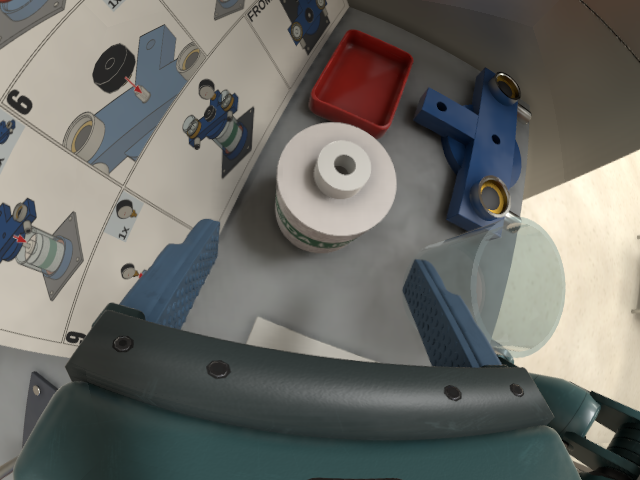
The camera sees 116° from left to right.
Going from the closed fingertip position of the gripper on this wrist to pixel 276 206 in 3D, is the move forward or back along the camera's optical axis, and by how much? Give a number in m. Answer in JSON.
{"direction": "forward", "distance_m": 0.071}

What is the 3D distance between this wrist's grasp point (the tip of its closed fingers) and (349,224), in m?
0.037

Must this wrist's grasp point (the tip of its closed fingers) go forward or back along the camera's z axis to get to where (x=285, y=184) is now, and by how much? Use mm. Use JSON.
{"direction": "forward", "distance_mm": 26}

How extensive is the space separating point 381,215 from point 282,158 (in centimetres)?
6.8

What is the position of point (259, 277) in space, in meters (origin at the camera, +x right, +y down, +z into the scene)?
(-0.048, 0.029, 0.243)

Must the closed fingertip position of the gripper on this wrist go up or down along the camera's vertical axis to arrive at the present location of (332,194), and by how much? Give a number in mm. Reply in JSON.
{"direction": "up", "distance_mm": 34}

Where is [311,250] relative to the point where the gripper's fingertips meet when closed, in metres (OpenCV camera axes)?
(-0.005, -0.001, 0.089)

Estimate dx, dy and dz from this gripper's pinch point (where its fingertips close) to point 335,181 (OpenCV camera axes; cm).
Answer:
(1.0, -4.0, 1.3)

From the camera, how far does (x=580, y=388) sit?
0.397 metres

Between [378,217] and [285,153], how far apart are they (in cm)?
6.7

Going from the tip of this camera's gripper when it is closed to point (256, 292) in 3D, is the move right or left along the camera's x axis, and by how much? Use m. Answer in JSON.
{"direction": "left", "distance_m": 0.048}

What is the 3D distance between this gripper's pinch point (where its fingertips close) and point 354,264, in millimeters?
109

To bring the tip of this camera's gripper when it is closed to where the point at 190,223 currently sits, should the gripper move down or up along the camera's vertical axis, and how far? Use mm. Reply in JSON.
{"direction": "up", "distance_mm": 20}

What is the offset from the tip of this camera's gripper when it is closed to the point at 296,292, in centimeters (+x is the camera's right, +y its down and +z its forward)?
(-1.7, 3.3, 9.3)

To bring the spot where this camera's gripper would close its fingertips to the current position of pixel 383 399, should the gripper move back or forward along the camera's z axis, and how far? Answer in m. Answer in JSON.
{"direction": "back", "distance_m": 0.096}

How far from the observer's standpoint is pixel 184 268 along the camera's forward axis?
0.338ft

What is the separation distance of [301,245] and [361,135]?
0.093 metres

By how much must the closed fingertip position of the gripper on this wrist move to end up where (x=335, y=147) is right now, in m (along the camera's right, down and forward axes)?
(0.010, -0.060, 0.017)

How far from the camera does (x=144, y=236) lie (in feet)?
0.580

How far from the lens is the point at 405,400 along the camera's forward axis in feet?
0.187
